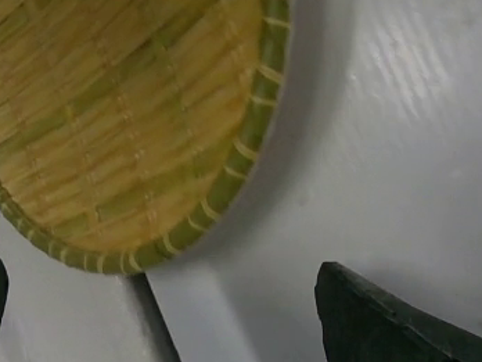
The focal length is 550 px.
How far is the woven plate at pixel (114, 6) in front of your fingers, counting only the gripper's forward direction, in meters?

0.093

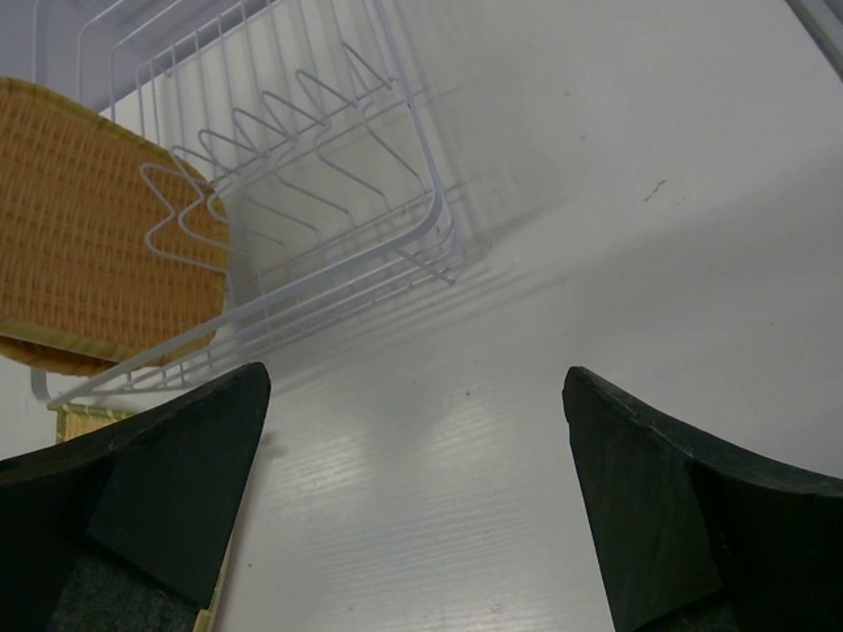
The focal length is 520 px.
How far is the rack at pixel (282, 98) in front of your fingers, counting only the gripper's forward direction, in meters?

0.376

